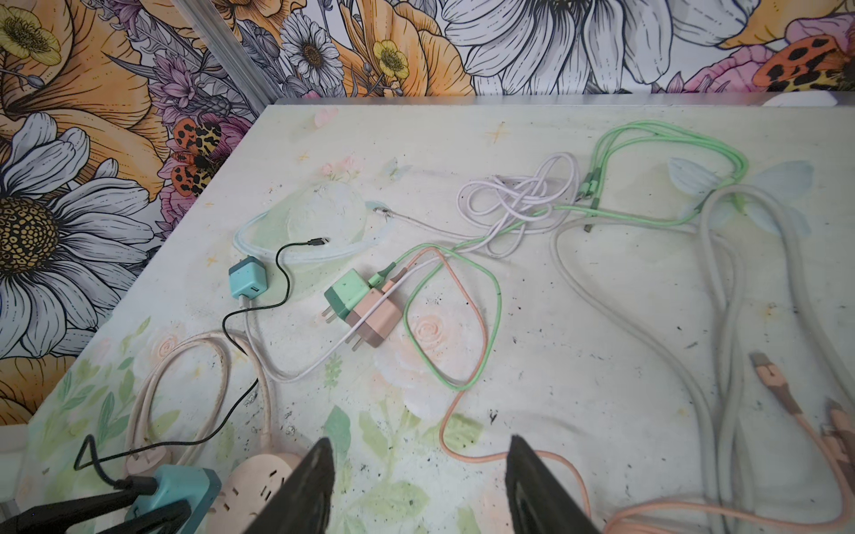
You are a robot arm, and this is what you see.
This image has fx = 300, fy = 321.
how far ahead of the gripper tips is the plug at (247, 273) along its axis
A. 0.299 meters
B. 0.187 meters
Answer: A. 0.299 meters
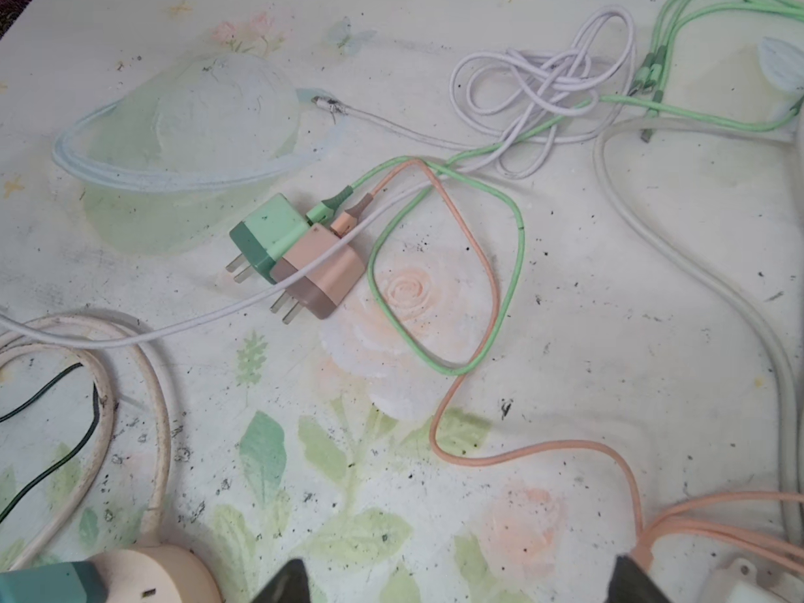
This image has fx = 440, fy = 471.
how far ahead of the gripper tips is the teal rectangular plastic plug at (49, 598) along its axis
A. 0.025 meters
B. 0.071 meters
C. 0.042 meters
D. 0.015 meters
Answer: B. 0.071 meters
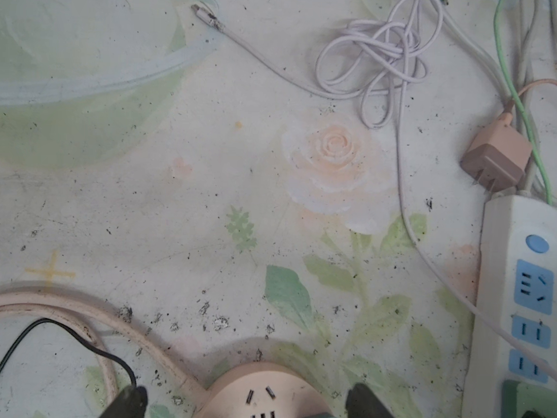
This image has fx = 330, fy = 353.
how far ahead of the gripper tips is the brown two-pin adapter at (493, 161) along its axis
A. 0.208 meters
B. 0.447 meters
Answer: A. 0.208 meters
